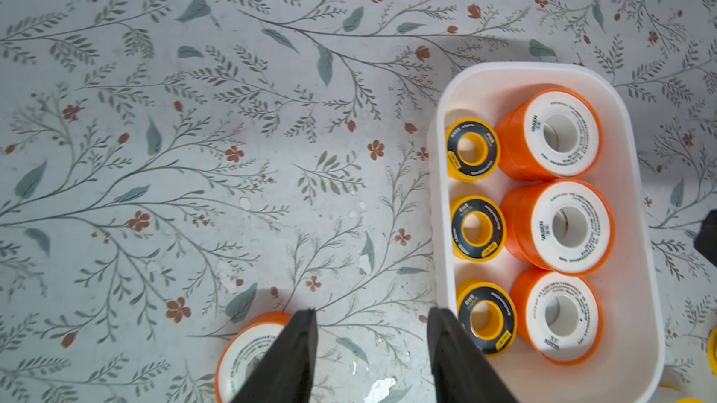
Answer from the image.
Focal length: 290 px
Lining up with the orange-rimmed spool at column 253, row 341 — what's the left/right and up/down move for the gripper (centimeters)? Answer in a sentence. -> Go 9.6 cm left and 12.3 cm down.
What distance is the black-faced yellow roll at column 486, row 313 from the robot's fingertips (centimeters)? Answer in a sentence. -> That's about 19.4 cm.
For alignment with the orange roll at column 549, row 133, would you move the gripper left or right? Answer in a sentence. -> That's right.
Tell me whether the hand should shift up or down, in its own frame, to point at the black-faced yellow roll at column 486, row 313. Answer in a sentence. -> It's down.
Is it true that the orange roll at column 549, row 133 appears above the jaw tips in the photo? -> Yes.
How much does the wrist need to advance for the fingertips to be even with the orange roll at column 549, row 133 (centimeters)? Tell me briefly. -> 17.2 cm.
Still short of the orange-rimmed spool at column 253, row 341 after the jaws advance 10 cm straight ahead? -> No
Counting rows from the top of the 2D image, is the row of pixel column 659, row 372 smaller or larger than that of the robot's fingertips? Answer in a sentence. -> The row number is larger for pixel column 659, row 372.
